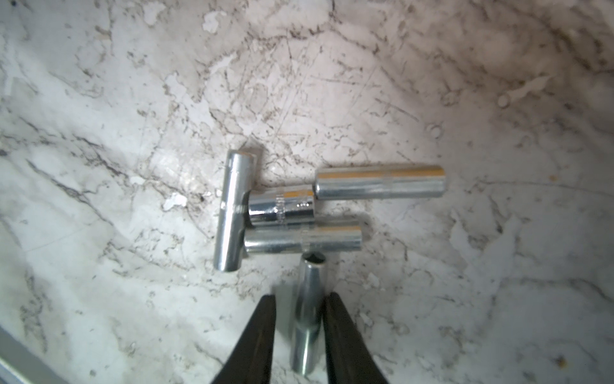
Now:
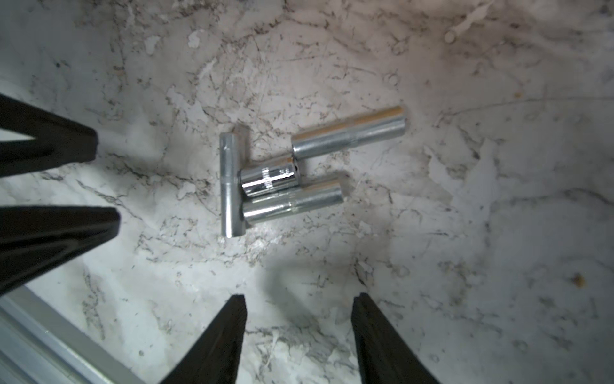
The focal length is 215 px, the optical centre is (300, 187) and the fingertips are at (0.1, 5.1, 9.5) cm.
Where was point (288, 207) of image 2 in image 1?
[298, 245]
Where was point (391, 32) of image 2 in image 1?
[444, 78]
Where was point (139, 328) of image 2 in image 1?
[94, 345]
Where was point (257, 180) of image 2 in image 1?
[267, 209]
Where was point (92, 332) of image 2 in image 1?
[31, 343]
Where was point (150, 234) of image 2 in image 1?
[121, 244]
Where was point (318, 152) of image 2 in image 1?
[344, 197]
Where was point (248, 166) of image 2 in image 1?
[256, 189]
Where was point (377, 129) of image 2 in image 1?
[414, 187]
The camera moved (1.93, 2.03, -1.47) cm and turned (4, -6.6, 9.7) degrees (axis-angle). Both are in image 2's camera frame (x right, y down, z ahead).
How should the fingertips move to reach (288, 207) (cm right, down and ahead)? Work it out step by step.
Same point in image 1: (298, 245)
Lens distortion: small
Without the rotation = (298, 245) rotated by (-4, 6.6, -9.7) degrees = (334, 259)
Parallax in y = 259 - 207 = 52 px
Pixels from centre = 259 - 187 = 72 px
Depth = (focal length * move down - pixels from centre * move ahead) / parallax = (215 * 2.03 - 72 * (-1.47)) / 52 = (436.45 - (-105.84)) / 52 = 542.29 / 52 = 10.4 cm
Right of the camera = (x - centre x) * depth / focal length = (288 - 300) * 10.4 / 215 = -0.6 cm
Down from the camera = (y - centre y) * depth / focal length = (207 - 187) * 10.4 / 215 = 1.0 cm
From the fingertips = (right, down, depth) - fingertips = (-0.6, 1.0, 10.4) - (0.1, 5.1, 9.5) = (-0.7, -4.1, 0.9) cm
Would the fingertips close on that exact spot? no
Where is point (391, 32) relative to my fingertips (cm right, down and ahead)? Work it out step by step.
Same point in image 1: (444, 78)
Lens distortion: small
Without the rotation = (444, 78) rotated by (-4, 6.6, -9.7) degrees = (455, 63)
Parallax in x = 455 - 391 = 64 px
Pixels from centre = 455 - 300 = 155 px
Depth = (focal length * move right - pixels from centre * move ahead) / parallax = (215 * 1.93 - 155 * (-1.47)) / 64 = (414.95 - (-227.85)) / 64 = 642.8 / 64 = 10.0 cm
Right of the camera ~ 4.2 cm
Down from the camera ~ -6.7 cm
From the fingertips = (right, down, depth) - fingertips = (4.2, -6.7, 10.0) - (0.1, 5.1, 9.5) = (4.1, -11.8, 0.5) cm
Would the fingertips close on that exact spot? no
